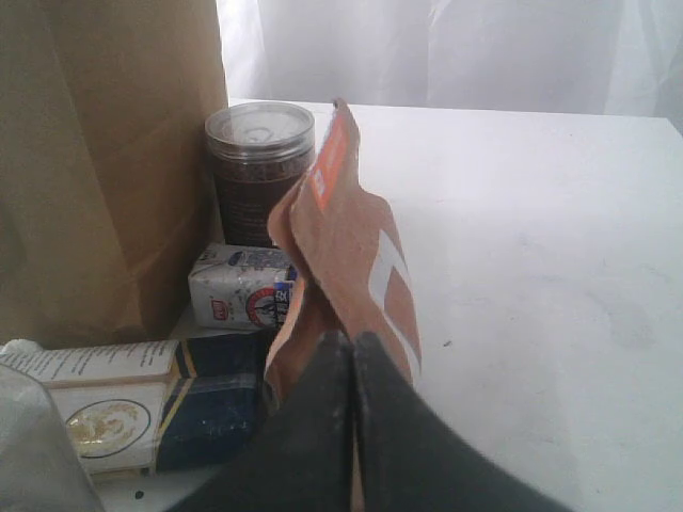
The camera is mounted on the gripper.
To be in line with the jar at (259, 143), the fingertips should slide 5.1 centimetres left.
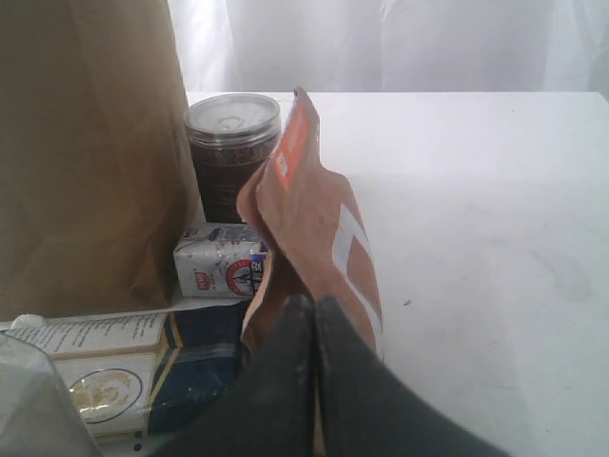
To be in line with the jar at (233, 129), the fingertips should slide 5.0 centimetres left.
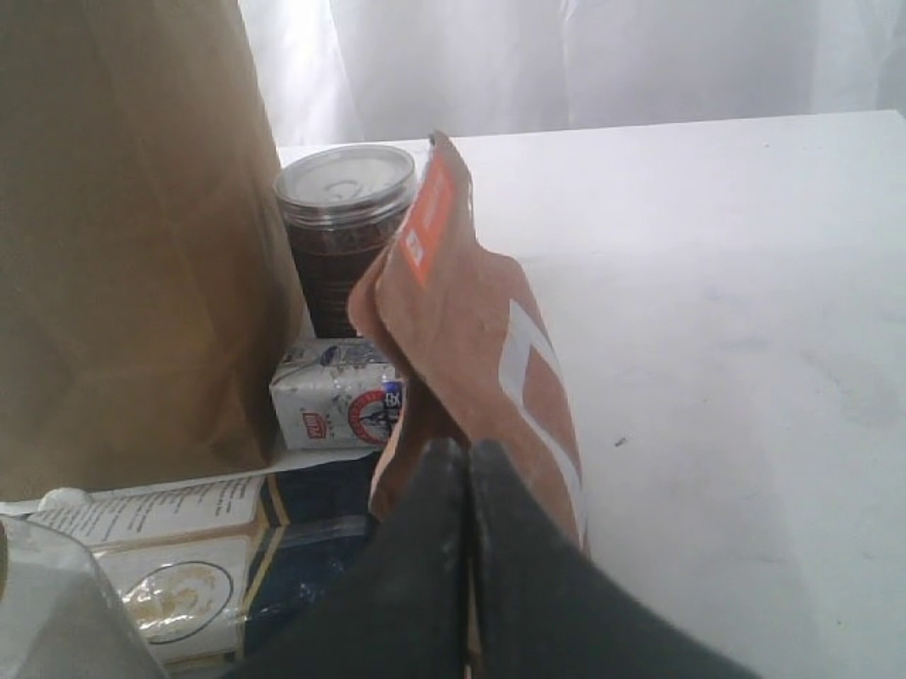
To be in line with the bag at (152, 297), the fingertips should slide 12.6 centimetres left.
